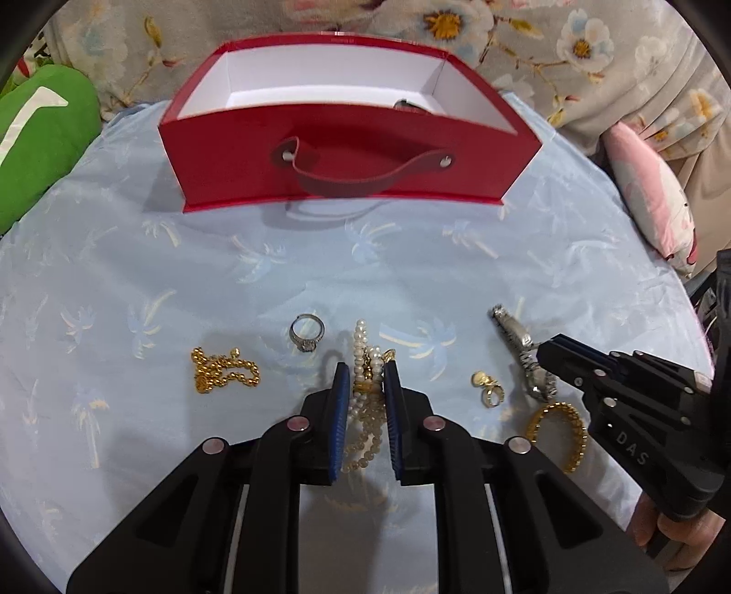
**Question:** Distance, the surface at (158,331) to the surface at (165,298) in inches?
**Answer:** 1.0

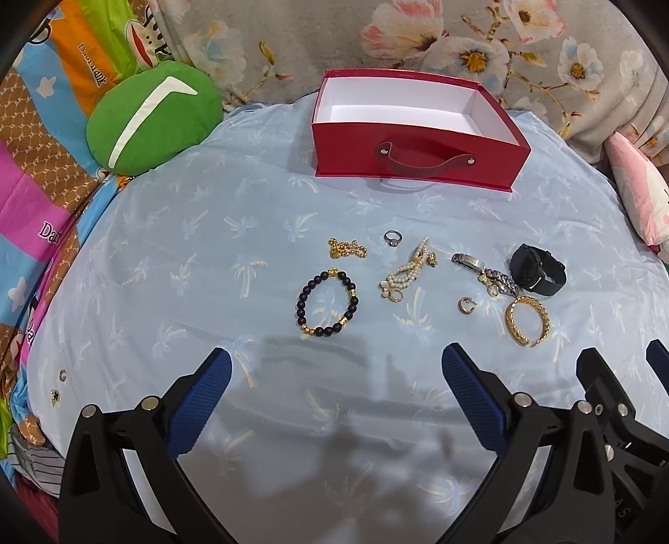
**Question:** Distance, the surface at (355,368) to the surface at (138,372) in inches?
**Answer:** 9.0

